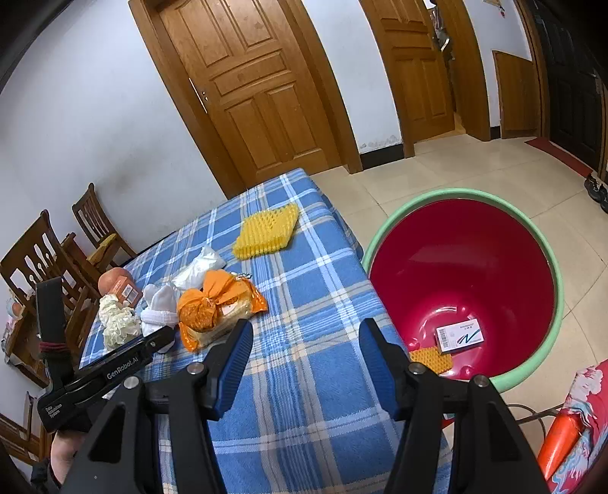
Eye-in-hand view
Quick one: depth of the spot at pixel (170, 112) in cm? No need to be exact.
Approximately 107 cm.
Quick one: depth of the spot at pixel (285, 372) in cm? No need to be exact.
Approximately 17 cm.
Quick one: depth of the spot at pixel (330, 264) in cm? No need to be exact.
Approximately 23 cm.
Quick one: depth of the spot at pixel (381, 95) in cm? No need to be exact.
Approximately 117 cm.
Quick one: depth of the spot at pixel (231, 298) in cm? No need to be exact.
Approximately 20 cm.
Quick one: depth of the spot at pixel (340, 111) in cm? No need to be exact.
Approximately 124 cm.
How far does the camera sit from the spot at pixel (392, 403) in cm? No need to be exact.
Approximately 7 cm.
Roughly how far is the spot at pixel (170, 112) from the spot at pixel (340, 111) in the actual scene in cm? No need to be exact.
Approximately 109 cm.
